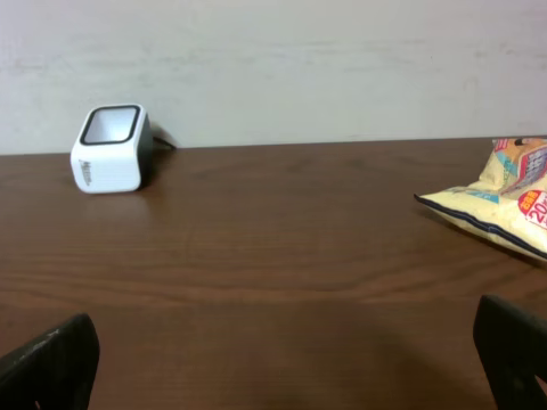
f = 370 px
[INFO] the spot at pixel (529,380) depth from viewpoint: 7.6cm
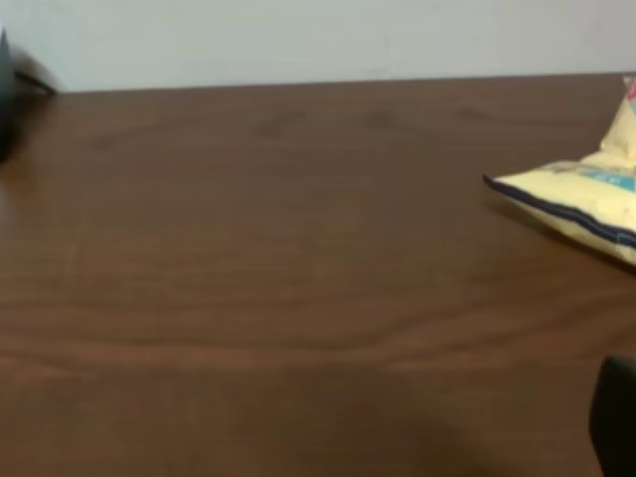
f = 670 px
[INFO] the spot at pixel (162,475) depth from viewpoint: 27.8cm
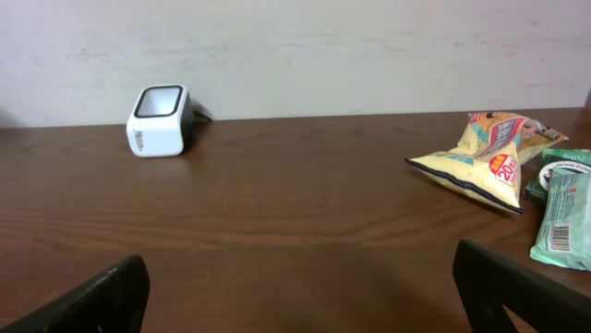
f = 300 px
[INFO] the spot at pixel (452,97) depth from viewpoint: 58.2cm
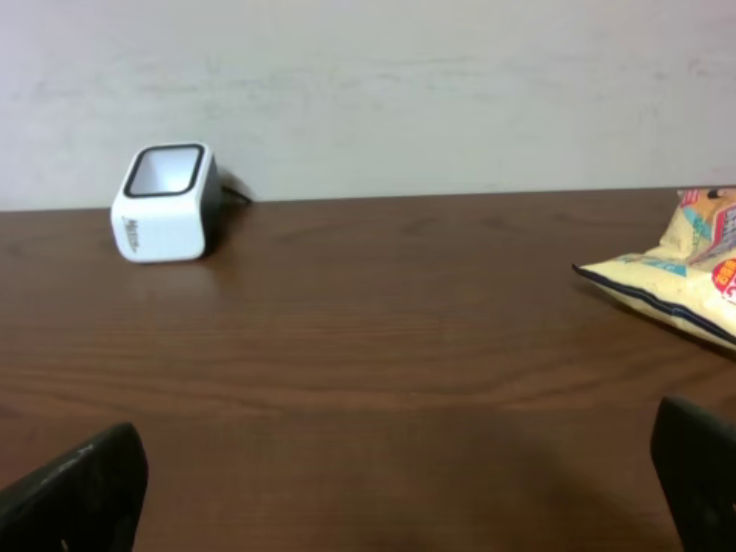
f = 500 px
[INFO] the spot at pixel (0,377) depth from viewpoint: 37.6cm
